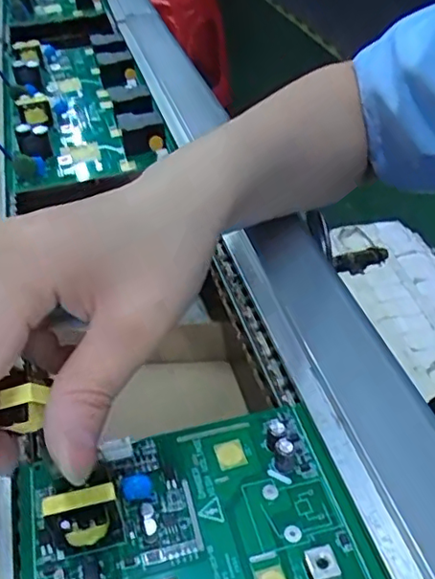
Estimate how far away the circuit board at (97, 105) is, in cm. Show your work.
Edge pixels: (96, 34), (96, 183)
Real span ≈ 12.6 cm
Span in the image = 183 − 34 = 149 px
Focal length ≈ 580 px
Distance = focal length × real span ÷ span in the image = 580 × 12.6 ÷ 149 = 49.0 cm
